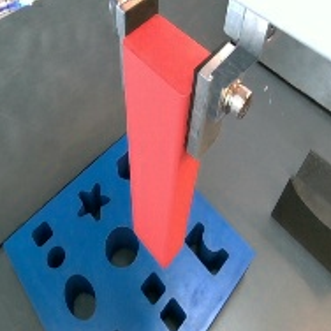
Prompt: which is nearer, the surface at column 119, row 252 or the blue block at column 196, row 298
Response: the blue block at column 196, row 298

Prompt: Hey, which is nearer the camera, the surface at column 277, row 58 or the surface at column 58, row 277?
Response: the surface at column 58, row 277

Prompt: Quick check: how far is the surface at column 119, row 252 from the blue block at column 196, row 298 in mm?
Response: 127 millimeters

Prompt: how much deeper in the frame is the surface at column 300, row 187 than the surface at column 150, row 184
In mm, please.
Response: 233 millimeters

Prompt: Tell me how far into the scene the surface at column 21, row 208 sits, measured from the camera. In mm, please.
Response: 398 millimeters

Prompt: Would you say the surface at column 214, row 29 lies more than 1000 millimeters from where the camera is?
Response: nope

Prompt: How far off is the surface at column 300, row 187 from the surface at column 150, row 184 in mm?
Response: 310 millimeters

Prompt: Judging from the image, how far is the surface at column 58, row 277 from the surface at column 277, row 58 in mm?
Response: 525 millimeters

